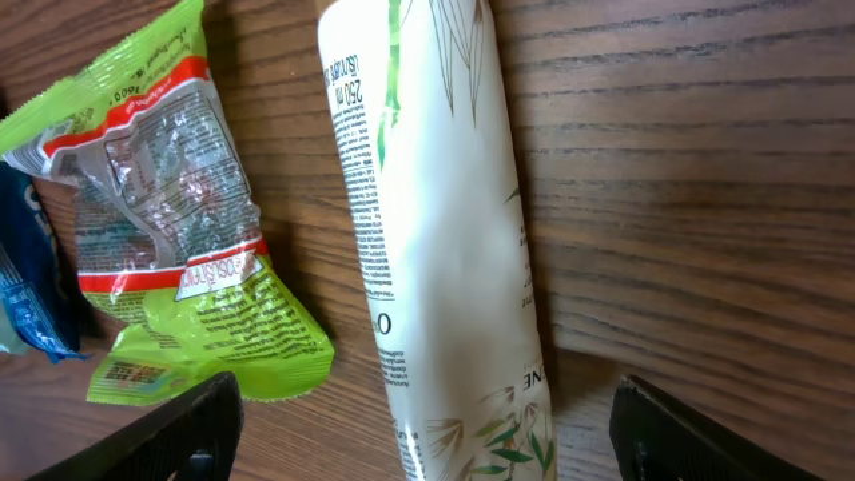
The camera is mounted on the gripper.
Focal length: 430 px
Fingertips: closer than 0.68 meters to the blue packet at (36, 313)? (yes/no)
Answer: Yes
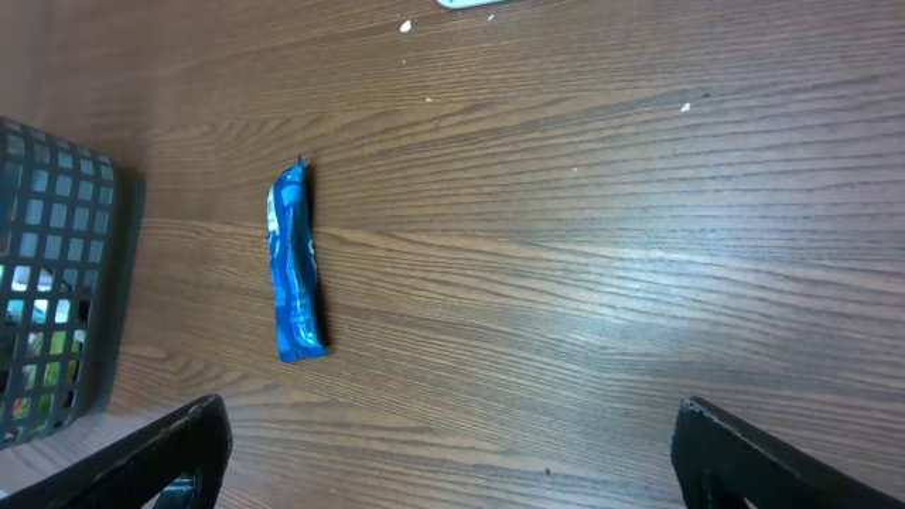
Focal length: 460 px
Fingertips: closer than 0.58 meters to the blue packet at (290, 239)? (yes/no)
Answer: Yes
